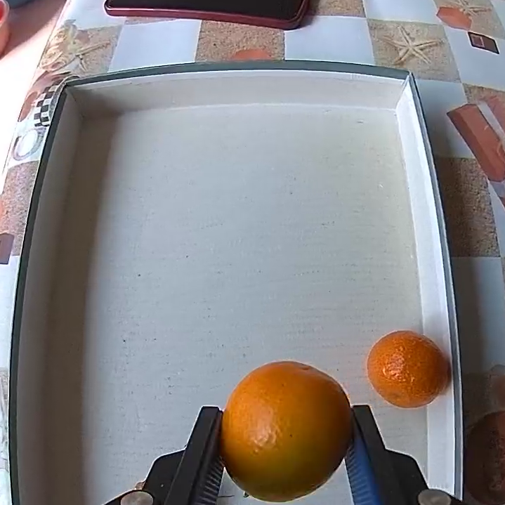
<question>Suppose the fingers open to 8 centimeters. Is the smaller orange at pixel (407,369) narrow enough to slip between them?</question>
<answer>Yes.</answer>
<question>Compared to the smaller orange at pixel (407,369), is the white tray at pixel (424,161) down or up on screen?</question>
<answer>Up.</answer>
